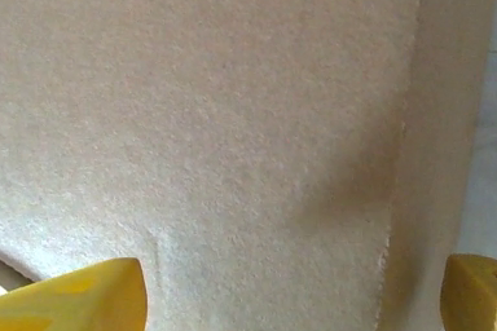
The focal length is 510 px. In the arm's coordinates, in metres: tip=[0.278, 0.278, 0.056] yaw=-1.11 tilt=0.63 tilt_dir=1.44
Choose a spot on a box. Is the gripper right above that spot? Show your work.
Box: at (174, 40)
Going straight down, the gripper lands at: (292, 285)
Offset right in the image ≈ -0.020 m
Offset up in the image ≈ 0.045 m
Image right, in the arm's axes = (cos(yaw), sin(yaw)) = (cos(-1.11), sin(-1.11)) = (0.445, -0.896)
Image up, in the arm's axes = (-sin(yaw), cos(yaw)) = (0.896, 0.445)
Move = offset right * image right + offset up * image up = -0.020 * (0.445, -0.896) + 0.045 * (0.896, 0.445) = (0.031, 0.038) m
Goal = tip + move = (0.278, 0.278) + (0.031, 0.038) = (0.309, 0.316) m
Distance to move = sqrt(0.031^2 + 0.038^2) = 0.049 m
Lined up (within 0.02 m)? 0.049 >= 0.02, so no
